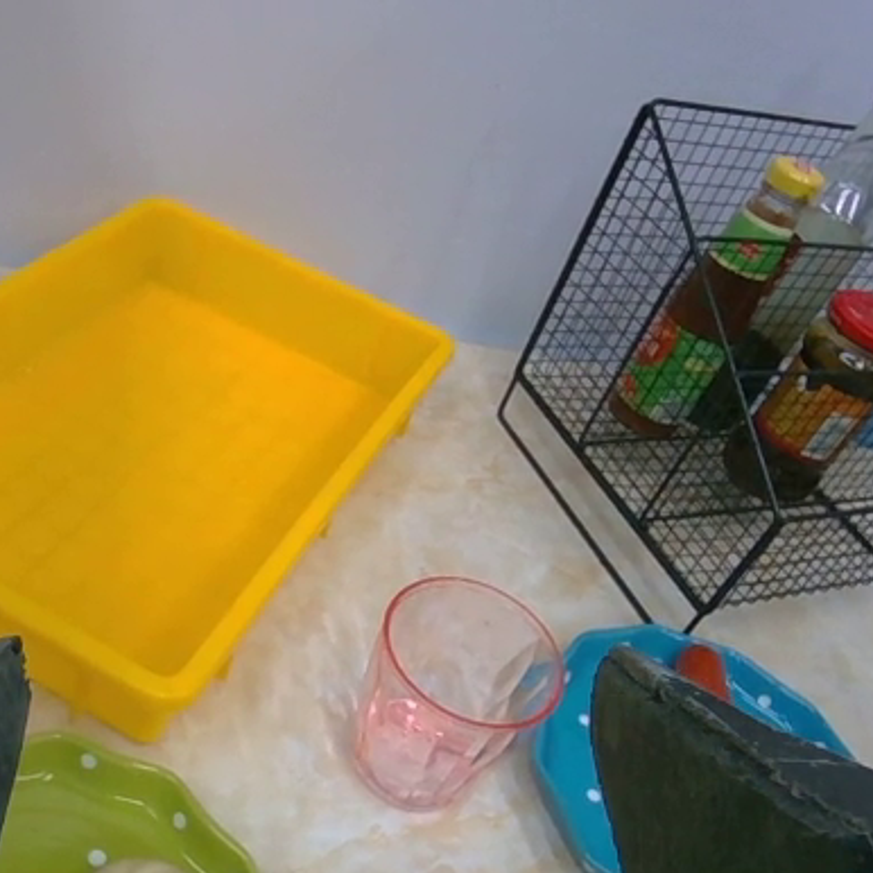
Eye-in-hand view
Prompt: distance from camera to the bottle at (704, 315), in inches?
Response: roughly 24.4 inches

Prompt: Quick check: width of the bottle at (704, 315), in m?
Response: roughly 0.047 metres

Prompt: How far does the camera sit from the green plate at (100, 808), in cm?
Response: roughly 41.9 centimetres

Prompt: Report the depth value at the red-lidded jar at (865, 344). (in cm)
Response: roughly 57.8 centimetres

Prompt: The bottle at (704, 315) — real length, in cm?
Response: roughly 19.1 centimetres

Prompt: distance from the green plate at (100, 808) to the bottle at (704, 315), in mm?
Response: roughly 474 millimetres

